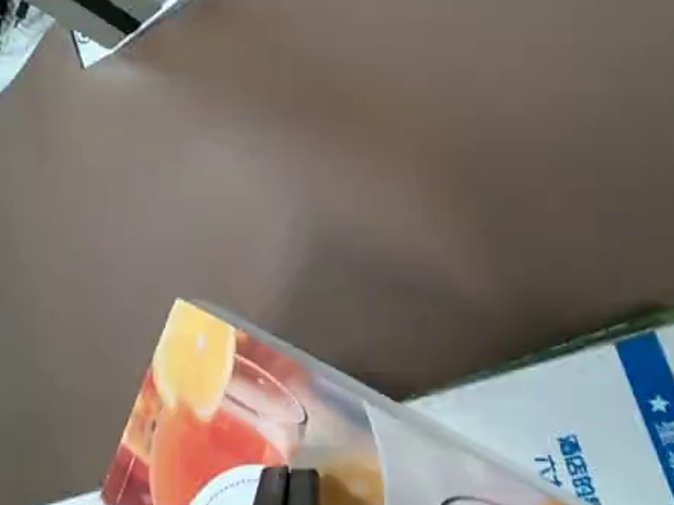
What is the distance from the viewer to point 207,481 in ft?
0.532

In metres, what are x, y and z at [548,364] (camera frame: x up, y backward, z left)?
(-0.027, -0.141, -0.051)

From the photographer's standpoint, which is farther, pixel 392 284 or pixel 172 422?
pixel 392 284

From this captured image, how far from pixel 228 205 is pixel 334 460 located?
0.444 feet

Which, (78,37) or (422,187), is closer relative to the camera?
(422,187)

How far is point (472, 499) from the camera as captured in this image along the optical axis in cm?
13.7

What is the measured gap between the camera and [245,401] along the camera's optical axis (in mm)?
160

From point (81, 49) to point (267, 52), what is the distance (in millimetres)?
110

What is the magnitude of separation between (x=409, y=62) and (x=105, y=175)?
157 millimetres

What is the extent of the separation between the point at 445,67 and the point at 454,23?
0.055 ft

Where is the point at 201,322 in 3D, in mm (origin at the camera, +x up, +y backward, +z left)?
(-20, -168, 39)

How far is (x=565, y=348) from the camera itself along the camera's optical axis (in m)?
0.164

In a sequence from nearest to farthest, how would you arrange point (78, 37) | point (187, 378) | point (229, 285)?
point (187, 378), point (229, 285), point (78, 37)

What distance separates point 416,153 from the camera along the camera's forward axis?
0.219 m

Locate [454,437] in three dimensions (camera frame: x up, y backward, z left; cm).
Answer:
(-4.7, -14.5, -2.9)

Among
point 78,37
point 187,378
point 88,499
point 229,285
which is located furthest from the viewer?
point 78,37

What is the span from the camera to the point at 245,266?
0.244 metres

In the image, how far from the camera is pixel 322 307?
0.740ft

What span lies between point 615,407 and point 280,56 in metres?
0.191

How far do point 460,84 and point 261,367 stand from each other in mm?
127

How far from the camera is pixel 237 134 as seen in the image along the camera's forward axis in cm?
25.7

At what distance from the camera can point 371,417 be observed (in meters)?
0.147

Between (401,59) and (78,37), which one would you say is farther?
(78,37)
